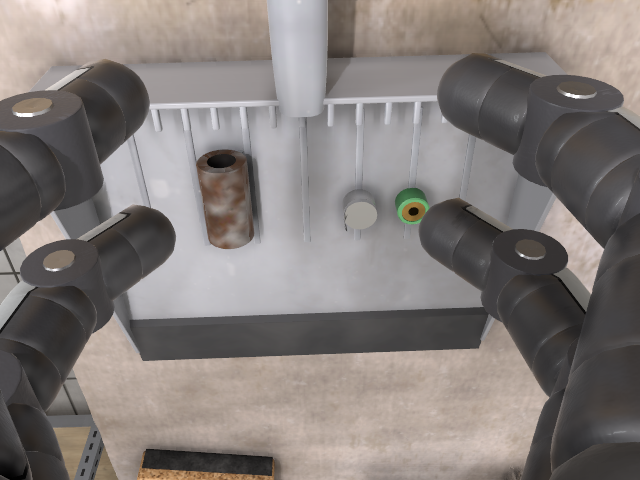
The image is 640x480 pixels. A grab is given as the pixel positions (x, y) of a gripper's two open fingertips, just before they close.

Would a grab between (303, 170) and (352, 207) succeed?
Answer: No

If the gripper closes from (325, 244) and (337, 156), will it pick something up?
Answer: No

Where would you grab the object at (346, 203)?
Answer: [[360, 236], [362, 170]]

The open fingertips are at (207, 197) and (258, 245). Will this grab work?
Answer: No

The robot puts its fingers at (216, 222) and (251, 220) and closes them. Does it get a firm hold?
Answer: No

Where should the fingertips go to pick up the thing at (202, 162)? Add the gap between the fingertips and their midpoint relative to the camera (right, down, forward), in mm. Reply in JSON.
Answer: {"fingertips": [[186, 193], [272, 191]], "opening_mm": 47, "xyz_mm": [-50, -26, 313]}

